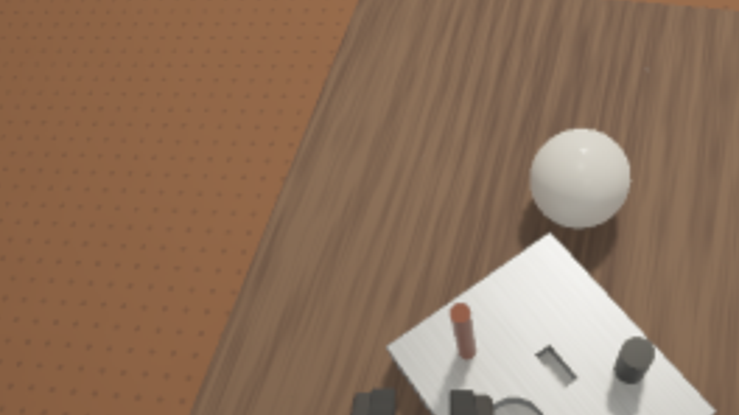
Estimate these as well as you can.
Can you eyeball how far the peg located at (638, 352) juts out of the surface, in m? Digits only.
0.018

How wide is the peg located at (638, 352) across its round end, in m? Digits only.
0.011

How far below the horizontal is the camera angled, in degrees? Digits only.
57

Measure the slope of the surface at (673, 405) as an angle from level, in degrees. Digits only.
0

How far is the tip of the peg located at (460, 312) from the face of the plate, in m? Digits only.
0.038

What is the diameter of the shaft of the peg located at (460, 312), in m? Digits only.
0.007

